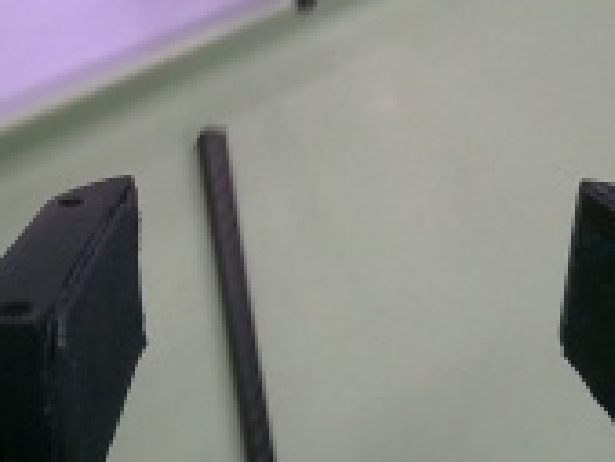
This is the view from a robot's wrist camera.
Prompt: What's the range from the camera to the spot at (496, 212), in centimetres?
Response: The spot at (496, 212) sits about 22.0 cm away.

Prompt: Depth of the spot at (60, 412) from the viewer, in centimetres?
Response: Estimated at 7.2 cm.

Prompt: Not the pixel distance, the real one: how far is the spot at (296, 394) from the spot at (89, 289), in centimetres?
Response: 10.5 cm

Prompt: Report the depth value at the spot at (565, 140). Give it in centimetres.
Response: Depth: 24.0 cm.

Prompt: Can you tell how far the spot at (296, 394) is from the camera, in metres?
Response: Around 0.179 m.

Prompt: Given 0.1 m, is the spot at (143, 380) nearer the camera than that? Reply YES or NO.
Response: NO.

